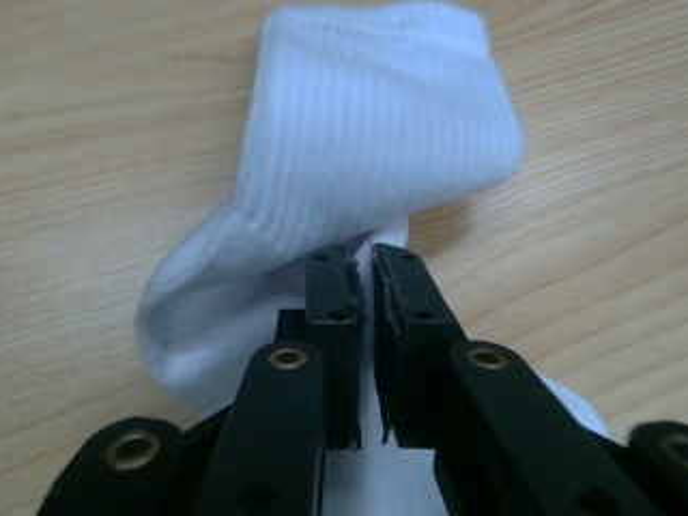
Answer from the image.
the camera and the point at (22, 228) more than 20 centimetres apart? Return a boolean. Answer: false
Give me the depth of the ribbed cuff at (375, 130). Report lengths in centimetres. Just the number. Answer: 10.3
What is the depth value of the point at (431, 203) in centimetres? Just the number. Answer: 11.1
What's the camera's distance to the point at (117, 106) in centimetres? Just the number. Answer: 13.9
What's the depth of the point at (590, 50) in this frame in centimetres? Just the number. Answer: 16.8
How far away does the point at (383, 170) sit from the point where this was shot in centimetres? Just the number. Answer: 9.9
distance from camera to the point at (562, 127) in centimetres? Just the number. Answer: 15.4
